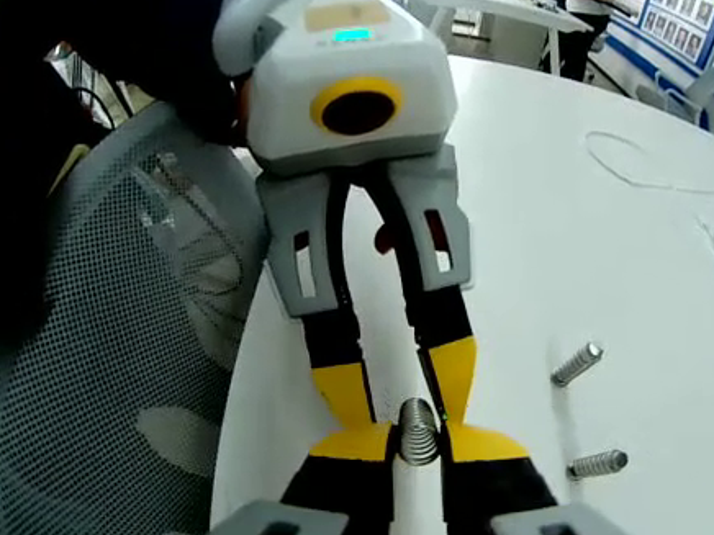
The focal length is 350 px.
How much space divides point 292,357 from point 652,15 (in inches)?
155.66

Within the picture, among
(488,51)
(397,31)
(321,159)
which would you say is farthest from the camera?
(488,51)

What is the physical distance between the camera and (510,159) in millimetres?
395

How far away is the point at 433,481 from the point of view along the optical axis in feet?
0.625

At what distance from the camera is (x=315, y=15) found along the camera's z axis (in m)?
0.084

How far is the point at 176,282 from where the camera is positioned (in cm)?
24.9

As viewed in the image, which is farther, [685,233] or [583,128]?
[583,128]

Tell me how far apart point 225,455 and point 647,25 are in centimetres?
406.3

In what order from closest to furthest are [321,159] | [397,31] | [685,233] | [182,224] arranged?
[397,31], [321,159], [182,224], [685,233]

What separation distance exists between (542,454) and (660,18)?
3.783 m

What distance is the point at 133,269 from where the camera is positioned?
0.702 ft

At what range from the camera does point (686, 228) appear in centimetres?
31.8

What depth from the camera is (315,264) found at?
0.454 feet

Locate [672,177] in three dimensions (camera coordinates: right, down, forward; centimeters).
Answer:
(53.0, -15.8, 39.0)

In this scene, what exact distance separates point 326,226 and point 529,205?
0.950 ft

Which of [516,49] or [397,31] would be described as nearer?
[397,31]

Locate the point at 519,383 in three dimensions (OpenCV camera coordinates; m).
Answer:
(0.119, 0.089, 0.227)

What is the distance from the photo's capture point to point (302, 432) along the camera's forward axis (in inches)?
8.53

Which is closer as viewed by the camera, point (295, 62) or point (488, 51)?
point (295, 62)

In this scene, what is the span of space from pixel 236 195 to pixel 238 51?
219 millimetres

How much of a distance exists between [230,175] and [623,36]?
4.223 meters

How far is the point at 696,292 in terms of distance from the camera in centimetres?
25.5

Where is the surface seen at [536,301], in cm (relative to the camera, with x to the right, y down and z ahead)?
(15.4, 3.1, 26.8)
